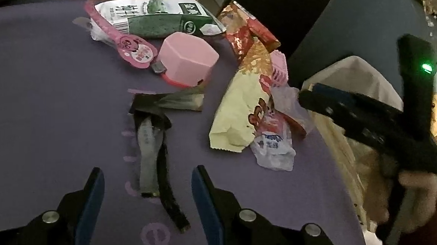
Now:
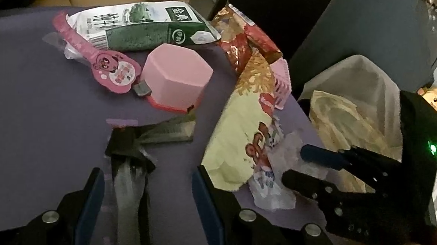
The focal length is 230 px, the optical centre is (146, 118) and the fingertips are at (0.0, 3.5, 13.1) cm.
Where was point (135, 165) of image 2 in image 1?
[154, 125]
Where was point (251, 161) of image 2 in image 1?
[252, 128]
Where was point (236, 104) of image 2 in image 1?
[240, 81]
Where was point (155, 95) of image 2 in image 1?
[169, 73]
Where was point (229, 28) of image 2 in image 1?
[233, 22]
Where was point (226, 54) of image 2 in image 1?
[231, 44]
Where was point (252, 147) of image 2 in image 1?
[253, 117]
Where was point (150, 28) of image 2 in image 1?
[165, 19]
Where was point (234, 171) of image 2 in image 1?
[238, 136]
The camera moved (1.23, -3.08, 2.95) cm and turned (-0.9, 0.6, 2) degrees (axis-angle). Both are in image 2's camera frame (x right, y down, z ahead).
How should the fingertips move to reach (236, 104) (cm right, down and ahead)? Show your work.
Match in image 1: (240, 81)
Lens distortion: small
With the camera's turn undone = (240, 81) rotated by (0.9, -0.6, -2) degrees = (236, 74)
Parallax in y = 74 - 104 = -30 px
Pixels from centre = 74 - 118 = -44 px
Depth = (focal length × move down - pixels from centre × move ahead) / parallax = (230 × (-3.08) - (-44) × 2.95) / (-30) = (-708.4 - (-129.8)) / (-30) = -578.6 / (-30) = 19.3 cm
Right of the camera ≈ 8.0 cm
Down from the camera ≈ -1.2 cm
From the fingertips = (right, down, depth) - fingertips = (8.0, -1.2, 19.3) - (0.0, 3.5, 13.1) = (8.0, -4.7, 6.2) cm
If I closed now, would that point be between the fingertips? no
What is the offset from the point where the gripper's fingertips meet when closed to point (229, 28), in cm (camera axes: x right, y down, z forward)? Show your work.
Match in image 1: (233, 22)
Lens distortion: too large to triangulate
Estimated depth ≈ 23.6 cm
Right of the camera ≈ 9.5 cm
Down from the camera ≈ -10.3 cm
From the fingertips = (right, down, depth) - fingertips = (9.5, -10.3, 23.6) - (0.0, 3.5, 13.1) = (9.5, -13.8, 10.5) cm
If I closed now, would that point be between the fingertips? no
